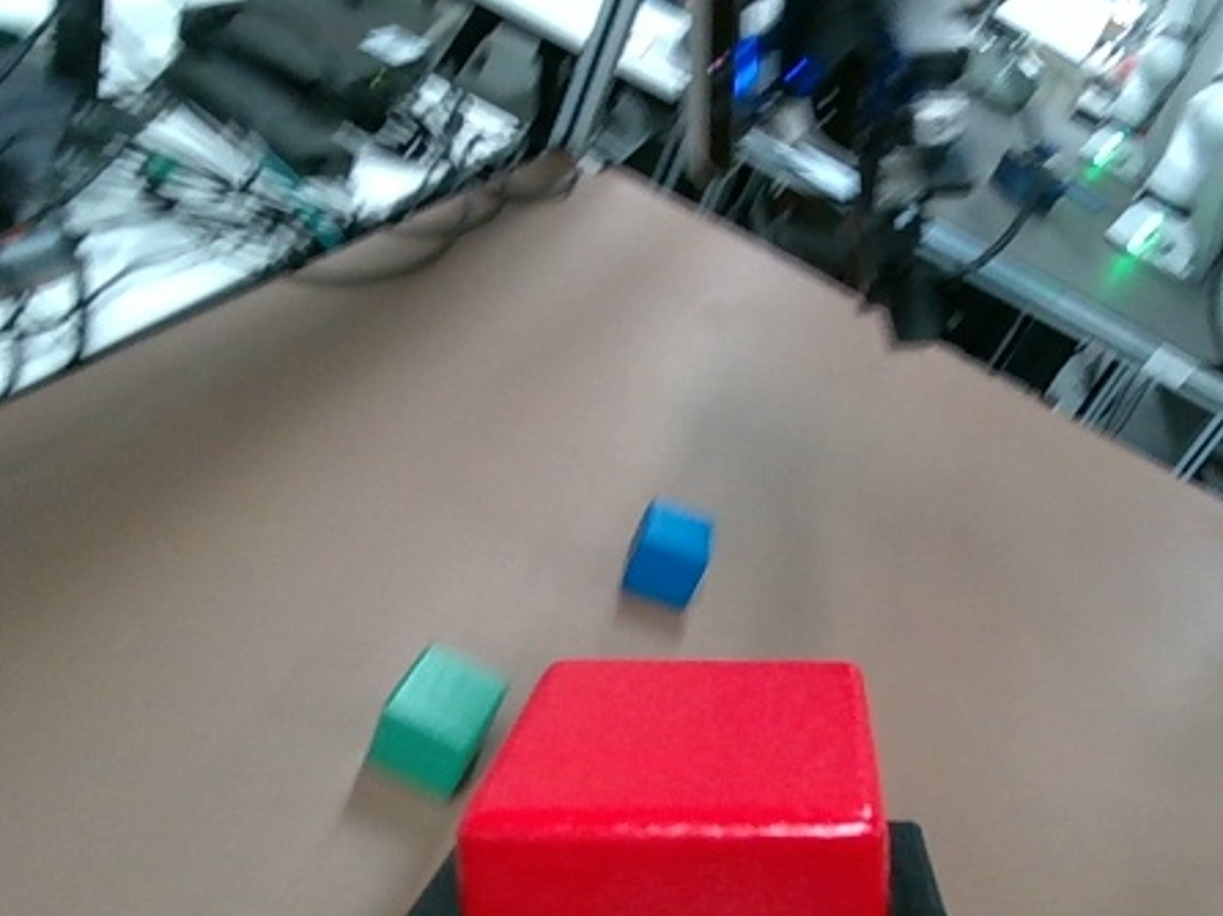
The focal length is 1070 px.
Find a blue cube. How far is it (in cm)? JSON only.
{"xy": [673, 544], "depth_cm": 74.7}
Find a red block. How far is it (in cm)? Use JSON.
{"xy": [673, 840], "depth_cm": 11.7}
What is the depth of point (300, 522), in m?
0.685
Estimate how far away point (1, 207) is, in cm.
73.9
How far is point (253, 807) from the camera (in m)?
0.518
